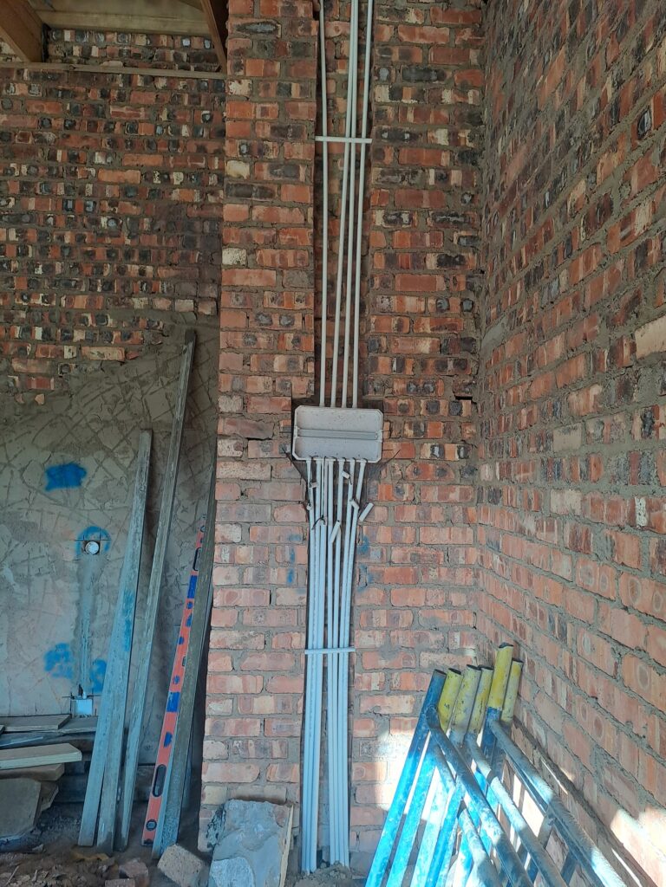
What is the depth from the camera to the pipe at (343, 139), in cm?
271.9
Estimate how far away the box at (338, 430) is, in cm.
268.2
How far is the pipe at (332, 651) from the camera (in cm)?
261.9
